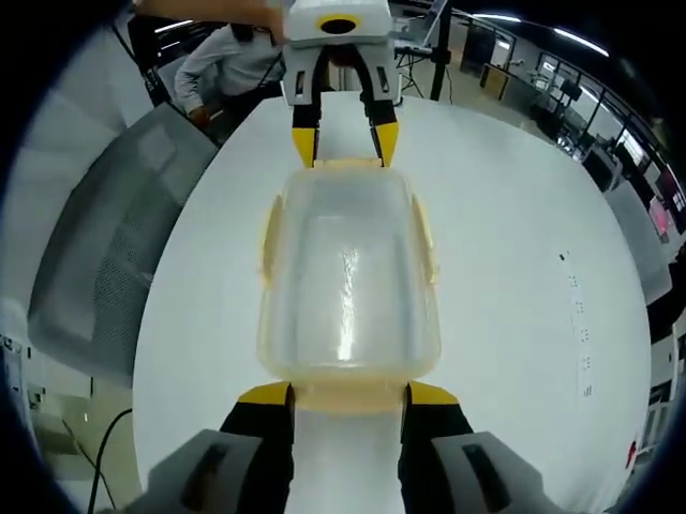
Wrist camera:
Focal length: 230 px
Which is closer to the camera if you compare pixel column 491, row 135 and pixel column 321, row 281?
pixel column 321, row 281
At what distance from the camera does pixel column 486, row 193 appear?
roughly 11.0 inches
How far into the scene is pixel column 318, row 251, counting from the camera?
roughly 8.4 inches
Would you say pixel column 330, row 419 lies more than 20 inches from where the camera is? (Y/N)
N
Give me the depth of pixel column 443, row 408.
roughly 2.9 inches
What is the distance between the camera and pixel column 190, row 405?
roughly 6.2 inches
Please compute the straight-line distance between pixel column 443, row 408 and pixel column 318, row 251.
roughly 6.8 inches
